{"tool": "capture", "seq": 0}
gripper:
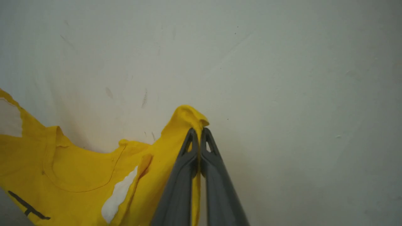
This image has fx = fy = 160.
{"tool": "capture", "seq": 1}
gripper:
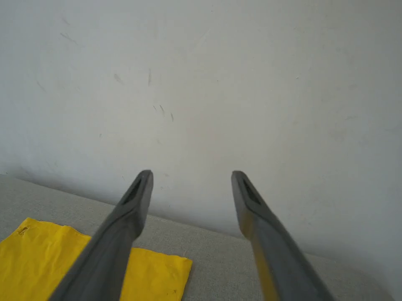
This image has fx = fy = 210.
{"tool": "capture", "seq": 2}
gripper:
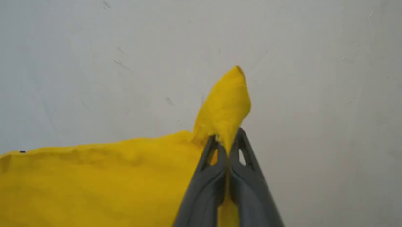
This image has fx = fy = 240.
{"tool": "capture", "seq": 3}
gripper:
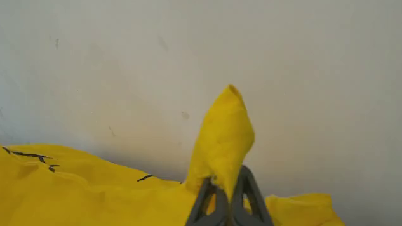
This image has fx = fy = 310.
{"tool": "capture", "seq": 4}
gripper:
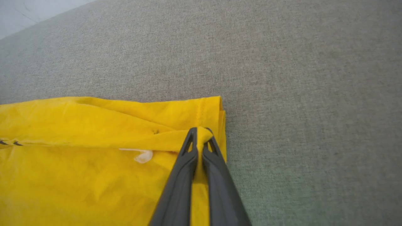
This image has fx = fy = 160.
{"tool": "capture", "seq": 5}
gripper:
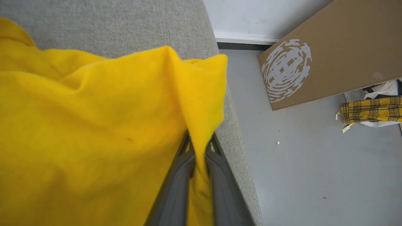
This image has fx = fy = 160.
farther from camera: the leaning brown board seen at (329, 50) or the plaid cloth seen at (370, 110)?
plaid cloth

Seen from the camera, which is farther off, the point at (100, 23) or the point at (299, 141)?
point at (299, 141)

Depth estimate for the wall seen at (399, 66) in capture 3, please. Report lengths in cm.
23.0

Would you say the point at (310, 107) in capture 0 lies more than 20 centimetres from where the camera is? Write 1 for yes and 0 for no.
0

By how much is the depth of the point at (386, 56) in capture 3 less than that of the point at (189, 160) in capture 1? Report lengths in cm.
17.9

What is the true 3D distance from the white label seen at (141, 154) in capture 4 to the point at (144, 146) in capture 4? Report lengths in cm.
0.9

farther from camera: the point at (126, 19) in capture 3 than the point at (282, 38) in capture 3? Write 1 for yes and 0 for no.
1

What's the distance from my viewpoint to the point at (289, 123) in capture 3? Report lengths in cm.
30.3

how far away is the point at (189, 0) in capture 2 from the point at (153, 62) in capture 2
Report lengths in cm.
11.6

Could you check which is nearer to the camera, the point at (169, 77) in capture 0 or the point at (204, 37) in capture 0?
point at (204, 37) in capture 0

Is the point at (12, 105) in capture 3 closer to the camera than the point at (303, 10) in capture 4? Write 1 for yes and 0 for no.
0

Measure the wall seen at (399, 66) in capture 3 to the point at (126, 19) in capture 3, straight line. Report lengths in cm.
24.3

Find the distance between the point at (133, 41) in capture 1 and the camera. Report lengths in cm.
29.9

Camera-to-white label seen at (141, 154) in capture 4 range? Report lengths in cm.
12.7

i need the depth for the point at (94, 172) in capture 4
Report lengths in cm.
13.3

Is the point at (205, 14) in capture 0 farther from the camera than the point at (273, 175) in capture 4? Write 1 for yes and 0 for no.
1

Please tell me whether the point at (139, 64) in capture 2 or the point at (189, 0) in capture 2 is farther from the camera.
point at (139, 64) in capture 2

